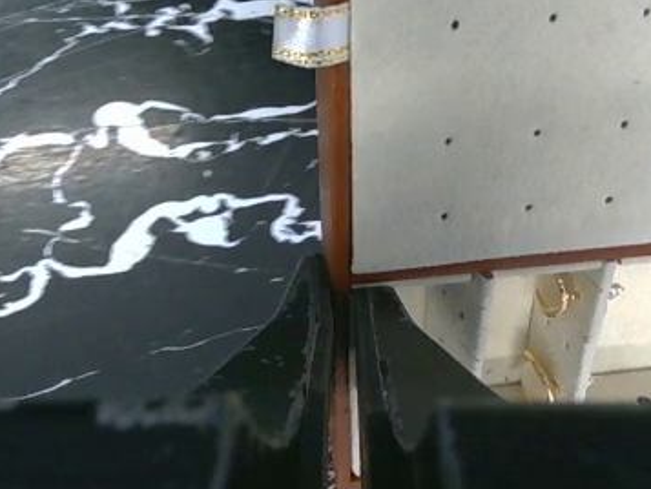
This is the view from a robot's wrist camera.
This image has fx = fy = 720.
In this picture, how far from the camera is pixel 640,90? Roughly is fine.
11 cm
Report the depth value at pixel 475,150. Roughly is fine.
11 cm
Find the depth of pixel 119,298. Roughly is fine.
26 cm
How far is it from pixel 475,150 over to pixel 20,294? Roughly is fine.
20 cm
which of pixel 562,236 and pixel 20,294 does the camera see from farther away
pixel 20,294
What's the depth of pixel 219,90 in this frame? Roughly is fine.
23 cm
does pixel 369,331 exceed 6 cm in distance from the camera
yes
